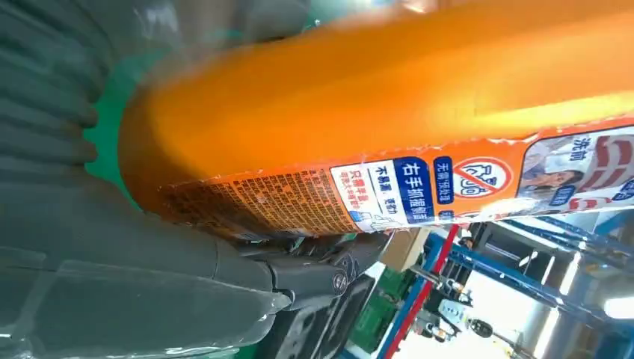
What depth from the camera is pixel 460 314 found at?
3.64m

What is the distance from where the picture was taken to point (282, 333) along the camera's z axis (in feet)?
1.89
